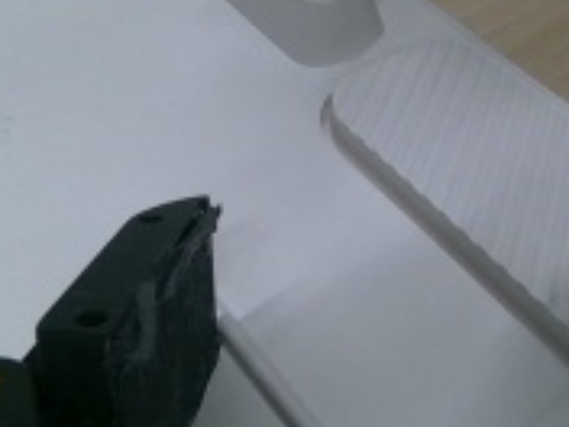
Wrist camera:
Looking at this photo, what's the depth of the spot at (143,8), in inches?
6.8 inches.

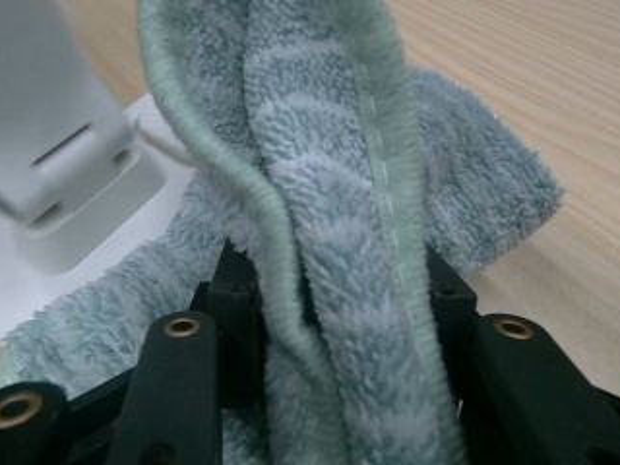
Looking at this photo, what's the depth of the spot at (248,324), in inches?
2.8 inches.

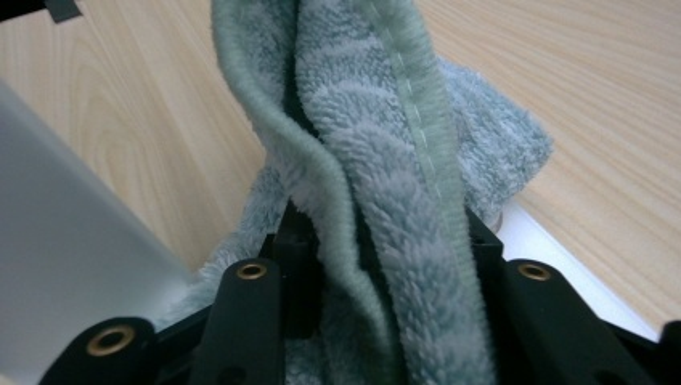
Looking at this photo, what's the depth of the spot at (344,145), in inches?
2.6 inches.

